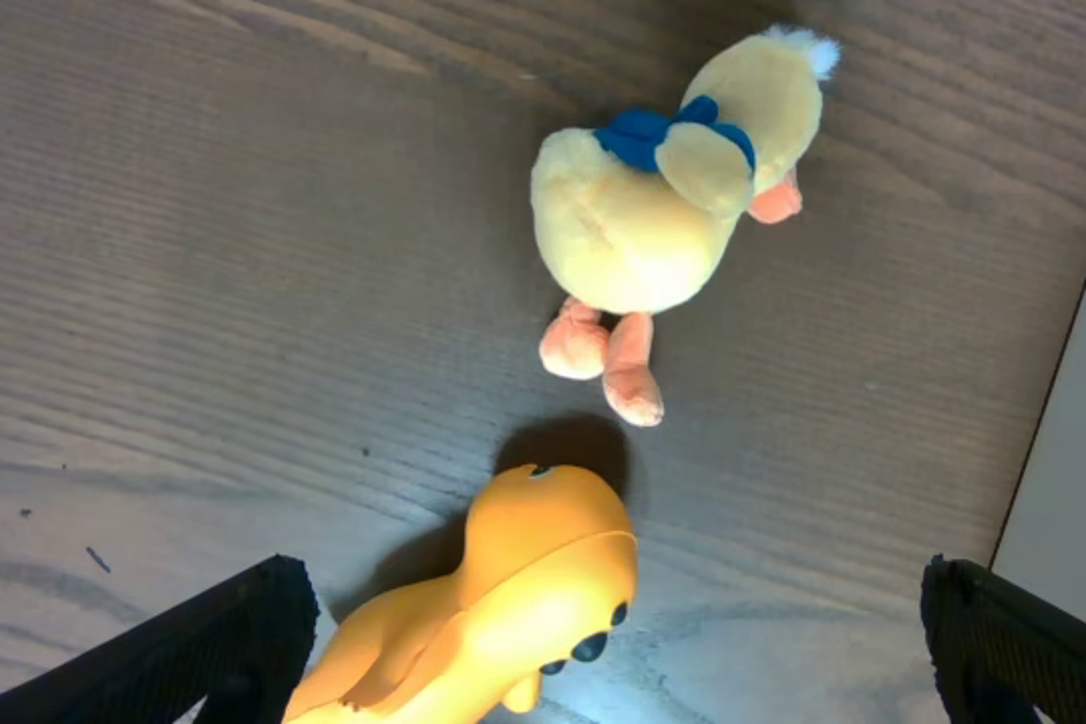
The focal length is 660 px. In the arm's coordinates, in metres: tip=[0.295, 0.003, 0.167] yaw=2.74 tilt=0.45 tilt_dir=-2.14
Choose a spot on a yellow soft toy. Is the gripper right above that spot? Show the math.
Yellow soft toy: at (650, 182)
Where the gripper would land: (576, 436)
Gap right in the picture: about 0.021 m
Gap up in the picture: about 0.089 m
Picture right, in the arm's axes = (cos(yaw), sin(yaw)) = (cos(2.74), sin(2.74)) = (-0.920, 0.391)
Picture up, in the arm's axes = (-sin(yaw), cos(yaw)) = (-0.391, -0.920)
Move = gap right * picture right + gap up * picture up = 0.021 * (-0.920, 0.391) + 0.089 * (-0.391, -0.920) = (-0.054, -0.074) m
Target = tip + move = (0.295, 0.003) + (-0.054, -0.074) = (0.241, -0.071) m
Distance to move = sqrt((-0.054)^2 + (-0.074)^2) = 0.092 m
Lined up (within 0.02 m)? 0.092 >= 0.02, so no
